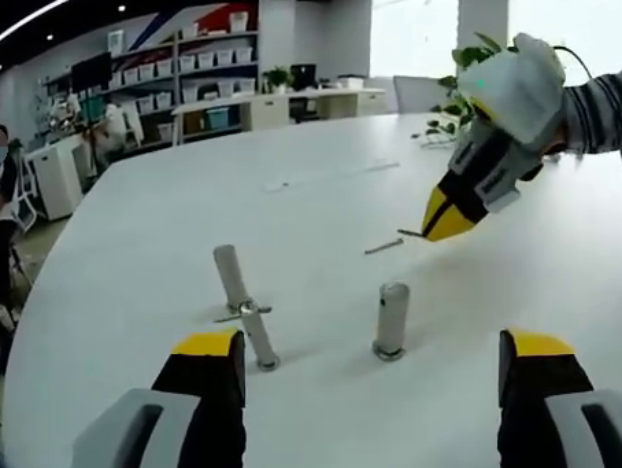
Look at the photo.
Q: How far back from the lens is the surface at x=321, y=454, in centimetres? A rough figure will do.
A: about 14 centimetres
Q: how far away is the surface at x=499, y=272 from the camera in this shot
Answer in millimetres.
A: about 268 millimetres
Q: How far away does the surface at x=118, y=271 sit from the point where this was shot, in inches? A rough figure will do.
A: about 13 inches
